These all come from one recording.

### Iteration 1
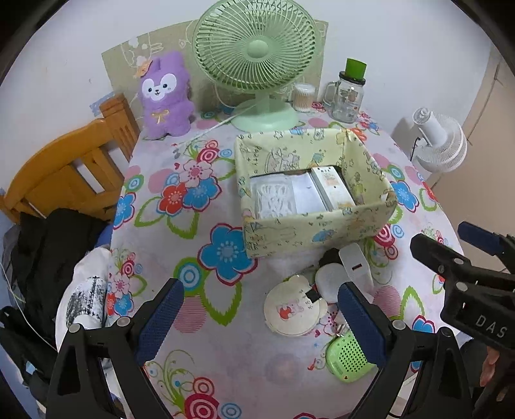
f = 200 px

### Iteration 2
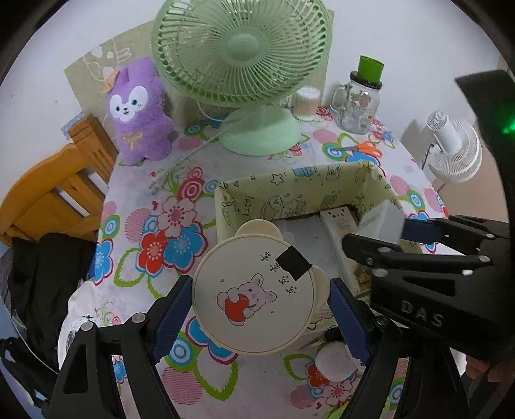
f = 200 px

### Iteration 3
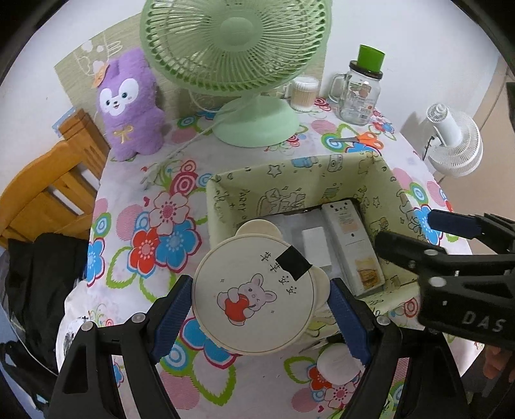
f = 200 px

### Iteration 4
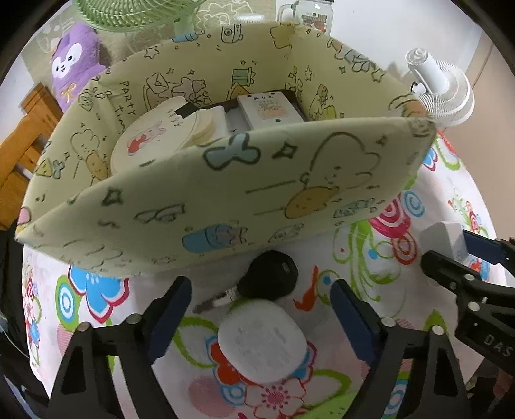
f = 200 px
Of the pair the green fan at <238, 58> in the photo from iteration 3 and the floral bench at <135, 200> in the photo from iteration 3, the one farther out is the floral bench.
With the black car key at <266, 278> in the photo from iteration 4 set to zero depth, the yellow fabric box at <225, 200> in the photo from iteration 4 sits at -7cm.
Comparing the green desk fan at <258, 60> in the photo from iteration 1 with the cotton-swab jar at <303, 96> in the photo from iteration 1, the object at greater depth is the cotton-swab jar.
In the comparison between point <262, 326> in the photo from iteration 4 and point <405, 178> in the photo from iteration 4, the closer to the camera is point <405, 178> in the photo from iteration 4.
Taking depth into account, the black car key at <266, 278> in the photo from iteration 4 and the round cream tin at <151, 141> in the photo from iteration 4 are 12cm apart.
